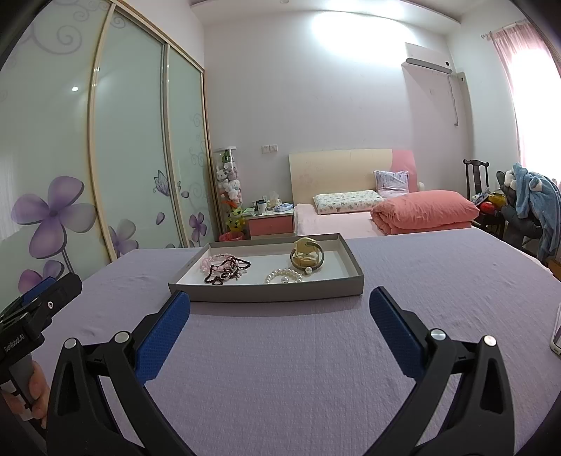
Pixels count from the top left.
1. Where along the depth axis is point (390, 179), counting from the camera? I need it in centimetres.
Looks like 206.6 centimetres.
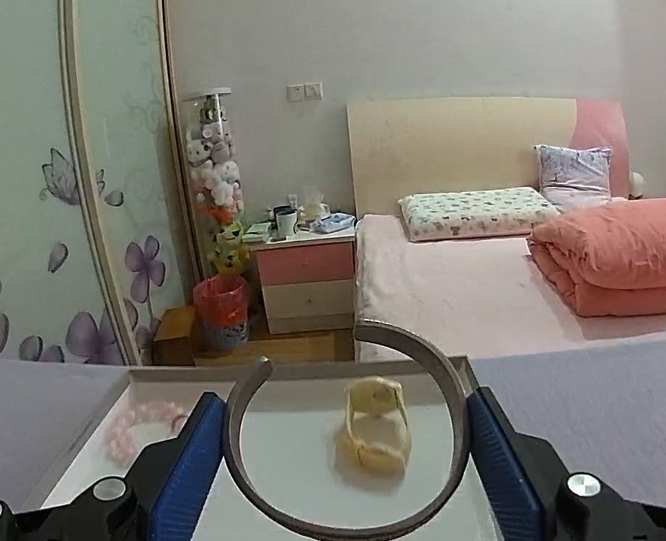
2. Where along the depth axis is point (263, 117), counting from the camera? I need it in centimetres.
Looks like 216.4 centimetres.
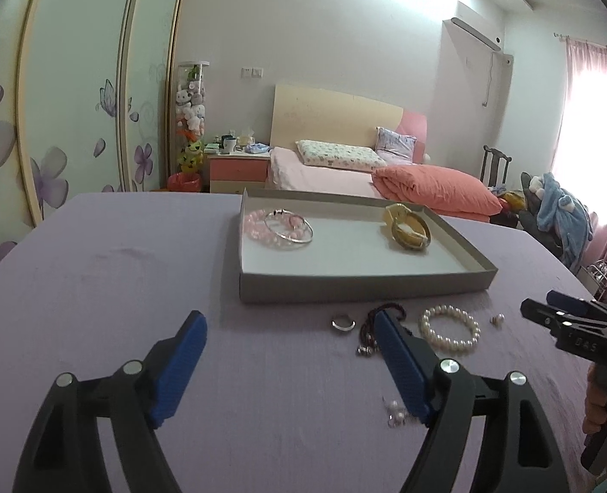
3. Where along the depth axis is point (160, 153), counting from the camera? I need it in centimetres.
Looks like 178.7 centimetres.
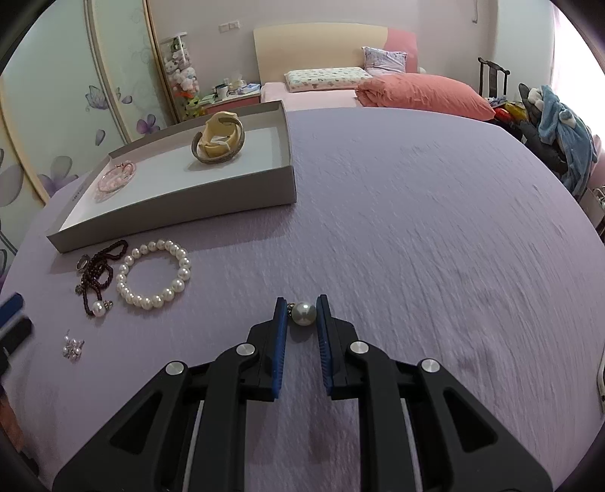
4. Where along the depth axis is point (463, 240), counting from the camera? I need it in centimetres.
Looks like 15.0 centimetres.
